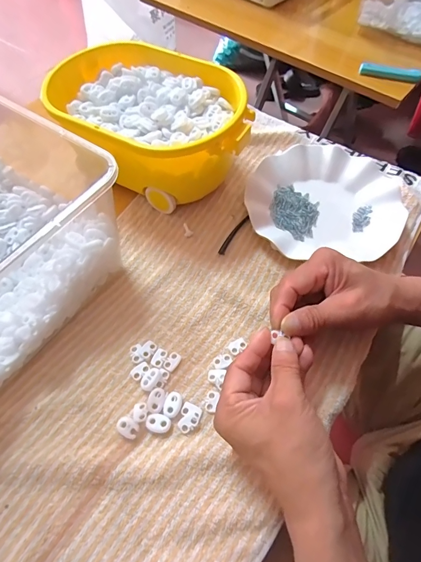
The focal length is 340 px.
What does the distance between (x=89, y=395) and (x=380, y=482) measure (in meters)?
0.305

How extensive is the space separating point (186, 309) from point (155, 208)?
146mm

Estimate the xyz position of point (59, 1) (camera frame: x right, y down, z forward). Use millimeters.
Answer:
(-794, -1470, 1793)

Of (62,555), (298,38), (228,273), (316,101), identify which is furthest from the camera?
(316,101)

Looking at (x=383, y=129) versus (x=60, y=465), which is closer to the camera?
(x=60, y=465)

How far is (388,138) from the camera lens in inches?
50.55

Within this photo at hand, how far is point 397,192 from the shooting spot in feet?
1.360

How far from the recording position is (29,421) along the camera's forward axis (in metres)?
0.308

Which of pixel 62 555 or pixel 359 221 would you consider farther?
pixel 359 221

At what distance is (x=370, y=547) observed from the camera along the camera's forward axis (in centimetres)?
31.9

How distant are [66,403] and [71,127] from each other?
283 mm

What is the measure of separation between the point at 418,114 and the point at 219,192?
1.180 metres

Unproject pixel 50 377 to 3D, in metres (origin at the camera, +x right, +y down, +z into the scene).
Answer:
(-0.155, 0.093, 0.330)

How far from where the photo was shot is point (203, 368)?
33.4 cm

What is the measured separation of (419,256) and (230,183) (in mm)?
811

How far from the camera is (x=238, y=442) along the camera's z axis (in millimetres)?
249

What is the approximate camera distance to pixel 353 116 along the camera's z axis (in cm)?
122.2

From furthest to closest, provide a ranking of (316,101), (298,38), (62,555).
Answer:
(316,101)
(298,38)
(62,555)

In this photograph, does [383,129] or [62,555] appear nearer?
[62,555]

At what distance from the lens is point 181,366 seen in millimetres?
334

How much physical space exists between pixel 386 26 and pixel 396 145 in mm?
747

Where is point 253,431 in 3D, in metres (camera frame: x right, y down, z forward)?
(0.030, 0.106, 0.242)

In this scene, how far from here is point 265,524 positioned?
0.270 m
